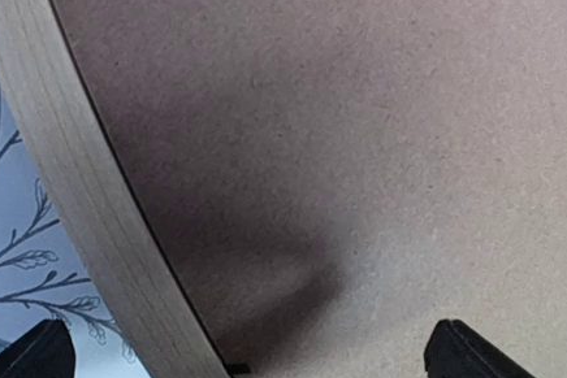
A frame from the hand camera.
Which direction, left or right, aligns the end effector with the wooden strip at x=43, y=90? The answer is left.
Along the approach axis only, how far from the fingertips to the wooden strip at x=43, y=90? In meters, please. Around 0.025 meters forward.
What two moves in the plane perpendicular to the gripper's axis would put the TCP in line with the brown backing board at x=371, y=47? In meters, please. Move 0.034 meters right and 0.055 meters up.
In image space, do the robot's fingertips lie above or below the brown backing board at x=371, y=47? In the camera image, the robot's fingertips are below the brown backing board at x=371, y=47.
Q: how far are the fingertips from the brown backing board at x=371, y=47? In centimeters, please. I'd put it at 8.6 centimeters.
